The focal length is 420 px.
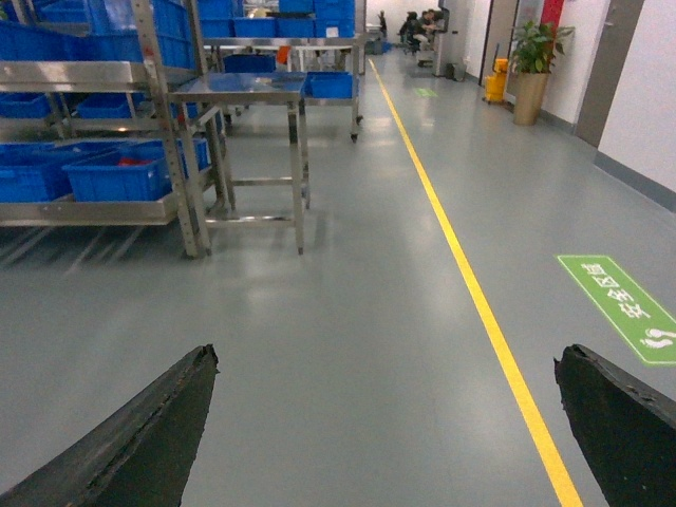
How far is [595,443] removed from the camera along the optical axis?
88 mm

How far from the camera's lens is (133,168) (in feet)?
5.80

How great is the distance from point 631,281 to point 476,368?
3.403ft

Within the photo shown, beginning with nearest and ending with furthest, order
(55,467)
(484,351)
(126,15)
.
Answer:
1. (55,467)
2. (484,351)
3. (126,15)

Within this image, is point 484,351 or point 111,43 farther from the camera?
point 111,43

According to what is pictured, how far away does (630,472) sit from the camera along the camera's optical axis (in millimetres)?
80

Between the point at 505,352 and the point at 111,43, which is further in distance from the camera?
the point at 111,43

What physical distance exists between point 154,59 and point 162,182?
52.5cm

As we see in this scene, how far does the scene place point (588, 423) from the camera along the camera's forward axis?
90mm

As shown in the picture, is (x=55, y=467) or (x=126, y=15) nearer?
(x=55, y=467)

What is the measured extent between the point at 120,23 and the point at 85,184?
0.77 m

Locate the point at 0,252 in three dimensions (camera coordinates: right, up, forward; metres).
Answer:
(-1.788, 0.053, 2.180)

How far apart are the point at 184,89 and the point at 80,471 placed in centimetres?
203.9

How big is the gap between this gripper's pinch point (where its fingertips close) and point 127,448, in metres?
0.06

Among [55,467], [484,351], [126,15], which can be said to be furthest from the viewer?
[126,15]

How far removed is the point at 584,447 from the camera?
92 millimetres

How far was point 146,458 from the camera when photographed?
0.07 metres

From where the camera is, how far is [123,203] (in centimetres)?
180.8

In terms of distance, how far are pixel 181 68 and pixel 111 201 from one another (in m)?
0.76

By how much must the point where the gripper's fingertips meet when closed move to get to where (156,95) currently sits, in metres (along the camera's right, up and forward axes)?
(-0.769, 0.696, 1.590)

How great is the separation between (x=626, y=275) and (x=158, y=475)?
7.801 ft

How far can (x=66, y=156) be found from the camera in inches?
86.22

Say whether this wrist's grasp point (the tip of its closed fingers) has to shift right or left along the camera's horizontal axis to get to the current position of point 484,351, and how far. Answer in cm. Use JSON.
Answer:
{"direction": "right", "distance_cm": 49.5}

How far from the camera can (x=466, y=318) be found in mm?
1722

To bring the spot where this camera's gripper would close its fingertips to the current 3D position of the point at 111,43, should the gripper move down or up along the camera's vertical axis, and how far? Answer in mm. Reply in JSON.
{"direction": "up", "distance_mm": 1042}

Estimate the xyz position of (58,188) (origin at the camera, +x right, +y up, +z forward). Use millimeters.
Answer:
(-1298, 337, 1900)

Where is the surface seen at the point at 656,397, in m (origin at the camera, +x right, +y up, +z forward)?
(0.064, -0.028, 0.087)
